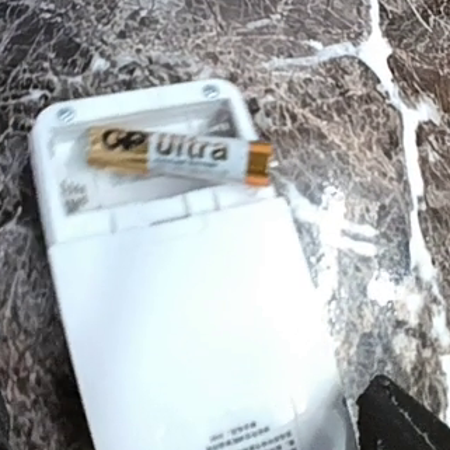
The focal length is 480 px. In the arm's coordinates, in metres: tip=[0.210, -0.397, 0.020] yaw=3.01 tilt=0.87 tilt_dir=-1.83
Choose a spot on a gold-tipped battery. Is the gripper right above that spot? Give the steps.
Gold-tipped battery: pixel (122, 150)
Where the gripper would land: (186, 410)
Gap right in the picture ≈ -0.015 m
Gap up in the picture ≈ 0.057 m
Picture right, in the arm's axes = (cos(yaw), sin(yaw)) = (cos(3.01), sin(3.01)) = (-0.991, 0.131)
Picture up, in the arm's axes = (-sin(yaw), cos(yaw)) = (-0.131, -0.991)
Move = gap right * picture right + gap up * picture up = -0.015 * (-0.991, 0.131) + 0.057 * (-0.131, -0.991) = (0.007, -0.058) m
Target = tip + move = (0.210, -0.397) + (0.007, -0.058) = (0.217, -0.455) m
Distance to move = sqrt(0.007^2 + (-0.058)^2) = 0.058 m
Lined up (within 0.02 m)? 0.058 >= 0.02, so no
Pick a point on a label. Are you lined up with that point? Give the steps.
Label: pixel (203, 157)
Where the gripper would land: (186, 410)
Gap right in the picture ≈ 0.003 m
Gap up in the picture ≈ 0.054 m
Picture right, in the arm's axes = (cos(yaw), sin(yaw)) = (cos(3.01), sin(3.01)) = (-0.991, 0.131)
Picture up, in the arm's axes = (-sin(yaw), cos(yaw)) = (-0.131, -0.991)
Move = gap right * picture right + gap up * picture up = 0.003 * (-0.991, 0.131) + 0.054 * (-0.131, -0.991) = (-0.010, -0.053) m
Target = tip + move = (0.210, -0.397) + (-0.010, -0.053) = (0.200, -0.450) m
Distance to move = sqrt((-0.010)^2 + (-0.053)^2) = 0.054 m
Lined up (within 0.02 m)? 0.054 >= 0.02, so no
